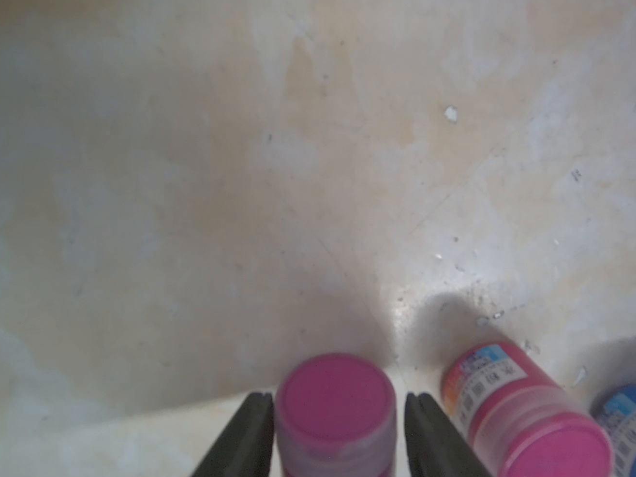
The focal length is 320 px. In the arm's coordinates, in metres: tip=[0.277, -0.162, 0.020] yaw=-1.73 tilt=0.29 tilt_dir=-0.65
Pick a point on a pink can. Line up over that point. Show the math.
Pink can: at (334, 393)
Going straight down, the gripper lands at: (327, 397)
Offset right in the picture ≈ 0.001 m
Offset up in the picture ≈ 0.004 m
Picture right, in the arm's axes = (cos(yaw), sin(yaw)) = (cos(-1.73), sin(-1.73)) = (-0.159, -0.987)
Picture up, in the arm's axes = (-sin(yaw), cos(yaw)) = (0.987, -0.159)
Move = offset right · picture right + offset up · picture up = 0.001 · (-0.159, -0.987) + 0.004 · (0.987, -0.159) = (0.004, -0.002) m
New position = tip + move = (0.277, -0.162) + (0.004, -0.002) = (0.281, -0.164) m
Length of the move = √(0.004² + (-0.002)²) = 0.004 m
Lined up before the move (within 0.02 m)? 0.004 < 0.02, so yes
